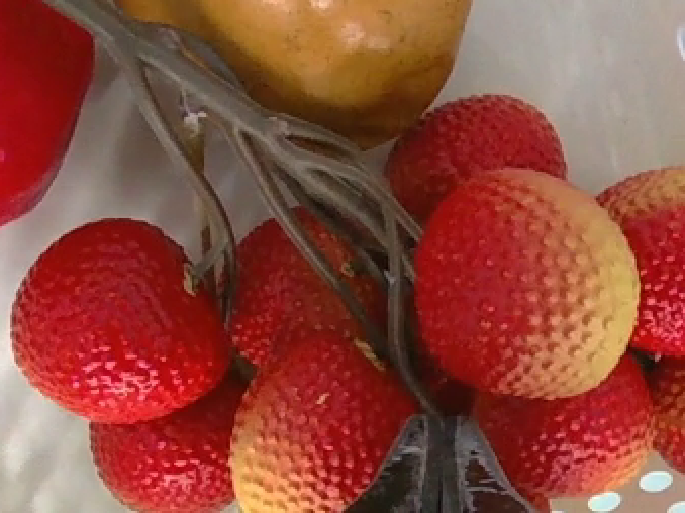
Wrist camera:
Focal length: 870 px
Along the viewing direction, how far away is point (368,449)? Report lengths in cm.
14.8
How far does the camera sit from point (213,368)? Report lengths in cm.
16.9
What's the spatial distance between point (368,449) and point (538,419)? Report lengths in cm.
3.0
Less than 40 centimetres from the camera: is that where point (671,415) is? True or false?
True.
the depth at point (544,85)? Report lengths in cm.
20.9
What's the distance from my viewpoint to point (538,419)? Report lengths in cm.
15.0
